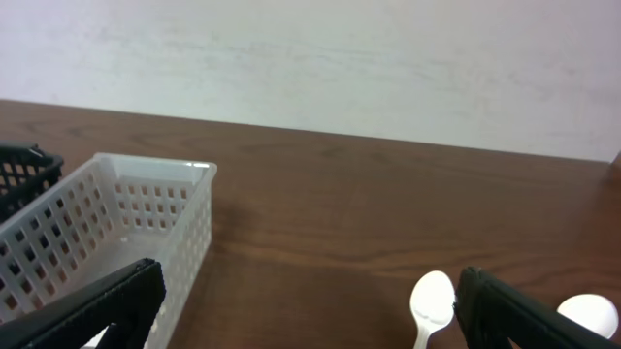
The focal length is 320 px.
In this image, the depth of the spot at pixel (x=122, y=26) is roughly 53.3 centimeters.
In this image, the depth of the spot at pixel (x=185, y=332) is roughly 25.4 centimeters.
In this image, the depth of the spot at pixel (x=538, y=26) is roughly 49.2 centimeters.
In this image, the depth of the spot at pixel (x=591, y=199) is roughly 48.5 centimeters.
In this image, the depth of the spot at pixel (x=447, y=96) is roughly 55.7 centimeters.
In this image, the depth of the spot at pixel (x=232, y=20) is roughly 51.4 centimeters.
